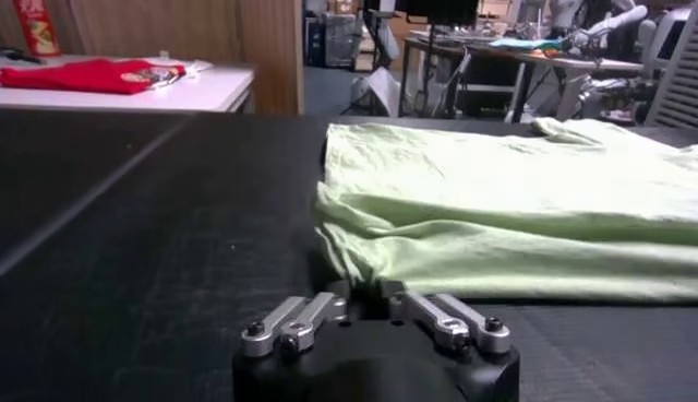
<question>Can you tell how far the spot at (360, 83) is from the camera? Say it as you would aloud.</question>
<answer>three hundred seventy-eight centimetres</answer>
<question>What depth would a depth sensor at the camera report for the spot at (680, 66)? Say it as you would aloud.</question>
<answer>one hundred twenty-seven centimetres</answer>
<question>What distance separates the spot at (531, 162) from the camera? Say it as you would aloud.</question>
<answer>forty-four centimetres</answer>
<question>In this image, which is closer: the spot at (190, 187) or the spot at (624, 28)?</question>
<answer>the spot at (190, 187)</answer>
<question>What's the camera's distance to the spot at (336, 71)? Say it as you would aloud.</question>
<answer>five hundred sixty-nine centimetres</answer>
